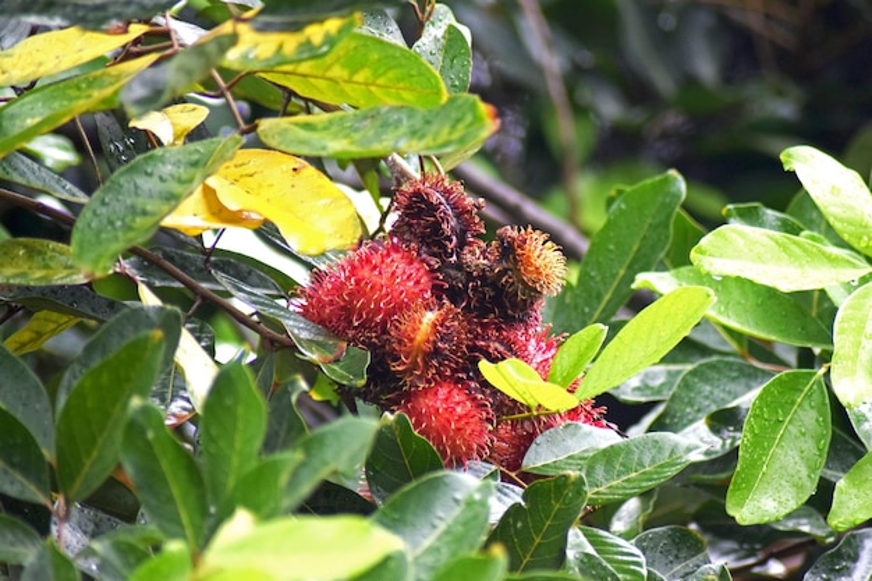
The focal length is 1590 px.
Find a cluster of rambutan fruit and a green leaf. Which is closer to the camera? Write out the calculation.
Cluster of rambutan fruit: pixel (446, 319), depth: about 67.8 cm
Green leaf: pixel (383, 131), depth: about 57.4 cm
Comparison: 57.4 < 67.8
Closer: green leaf
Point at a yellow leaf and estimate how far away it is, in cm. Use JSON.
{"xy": [289, 199], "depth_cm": 67.2}
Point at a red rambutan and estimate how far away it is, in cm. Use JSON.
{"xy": [450, 420], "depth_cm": 65.1}
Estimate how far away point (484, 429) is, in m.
0.660
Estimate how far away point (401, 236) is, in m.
0.715
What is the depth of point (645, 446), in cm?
65.1
